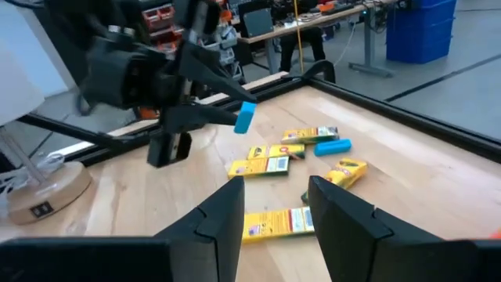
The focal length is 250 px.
Compare the blue eraser at pixel (247, 110) and the small yellow-and-green crayon box at pixel (260, 152): which is nearer the fingertips? Answer: The blue eraser.
